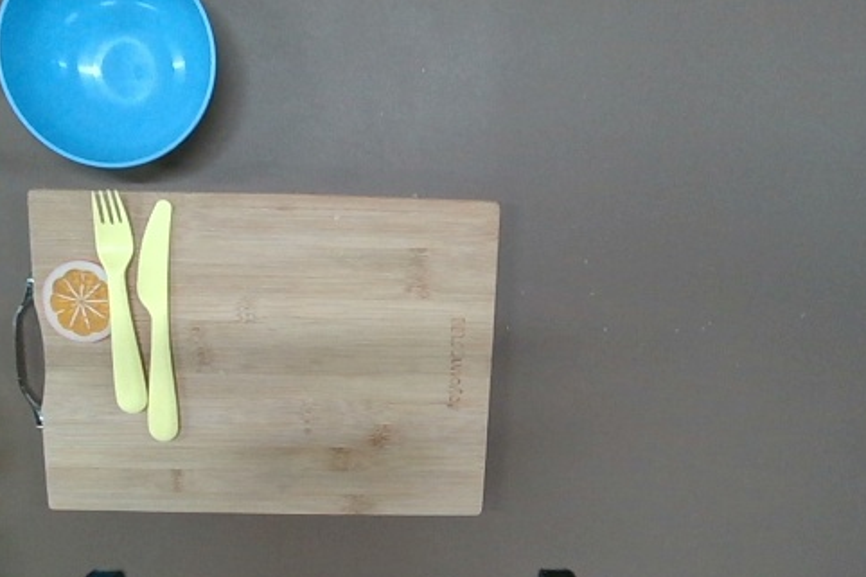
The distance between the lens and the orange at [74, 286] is forty-nine centimetres.
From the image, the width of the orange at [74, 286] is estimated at five centimetres.
